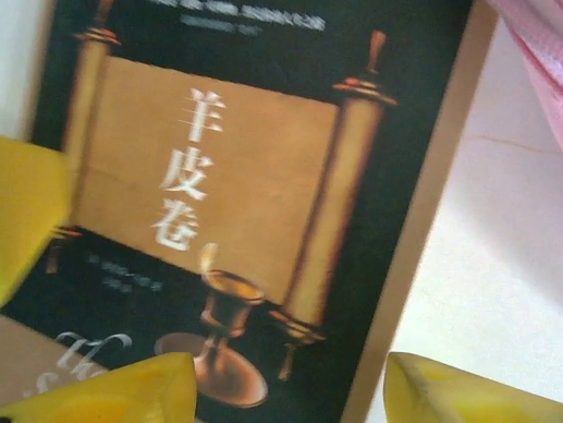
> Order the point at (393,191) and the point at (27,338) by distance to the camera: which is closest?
point at (393,191)
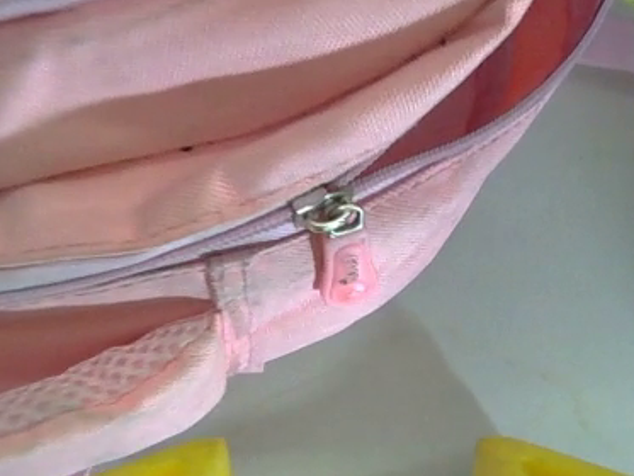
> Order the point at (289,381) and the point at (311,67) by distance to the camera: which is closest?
point at (311,67)
